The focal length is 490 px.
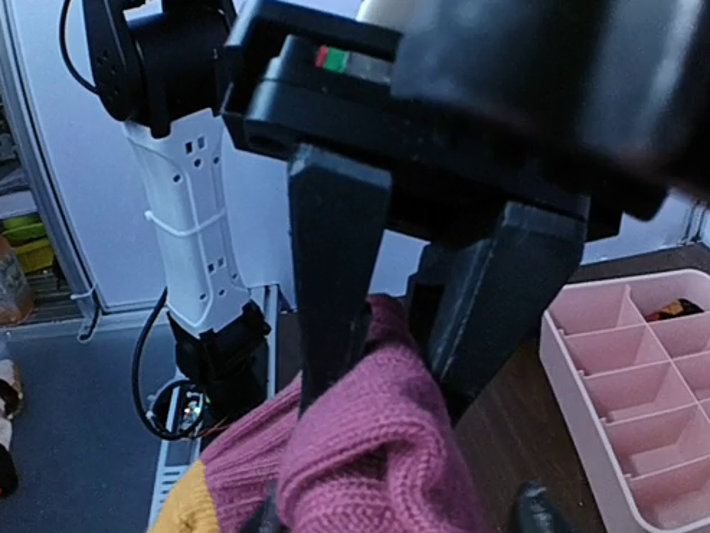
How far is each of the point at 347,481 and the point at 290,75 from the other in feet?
0.228

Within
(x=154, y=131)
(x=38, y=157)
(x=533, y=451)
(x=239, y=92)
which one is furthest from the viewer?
(x=38, y=157)

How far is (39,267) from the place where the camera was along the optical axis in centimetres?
79.6

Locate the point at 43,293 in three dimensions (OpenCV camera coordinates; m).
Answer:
(-0.559, 0.052, 0.757)

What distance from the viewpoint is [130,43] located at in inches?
9.72

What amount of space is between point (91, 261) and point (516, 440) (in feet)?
2.010

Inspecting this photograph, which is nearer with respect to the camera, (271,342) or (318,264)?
(318,264)

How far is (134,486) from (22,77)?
509 mm

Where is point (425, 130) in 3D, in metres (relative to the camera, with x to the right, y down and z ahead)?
(0.013, -0.025, 0.085)

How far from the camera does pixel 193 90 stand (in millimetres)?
293

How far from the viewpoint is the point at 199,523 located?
10.7cm

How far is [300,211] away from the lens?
86mm

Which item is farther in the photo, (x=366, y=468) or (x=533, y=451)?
(x=533, y=451)

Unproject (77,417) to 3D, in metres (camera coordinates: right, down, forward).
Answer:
(-0.345, 0.186, 0.520)

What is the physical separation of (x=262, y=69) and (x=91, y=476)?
52.2cm

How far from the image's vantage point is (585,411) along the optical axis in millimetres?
380

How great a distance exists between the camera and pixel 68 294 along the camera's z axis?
74.4cm

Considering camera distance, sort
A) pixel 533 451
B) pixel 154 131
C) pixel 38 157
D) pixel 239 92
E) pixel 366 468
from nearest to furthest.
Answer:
pixel 366 468 < pixel 239 92 < pixel 154 131 < pixel 533 451 < pixel 38 157

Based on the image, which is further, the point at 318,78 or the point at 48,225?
the point at 48,225

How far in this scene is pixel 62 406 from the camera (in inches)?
21.02

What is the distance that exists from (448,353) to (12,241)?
91.8cm

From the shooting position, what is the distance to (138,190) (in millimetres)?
606

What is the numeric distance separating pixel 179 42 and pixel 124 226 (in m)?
0.427
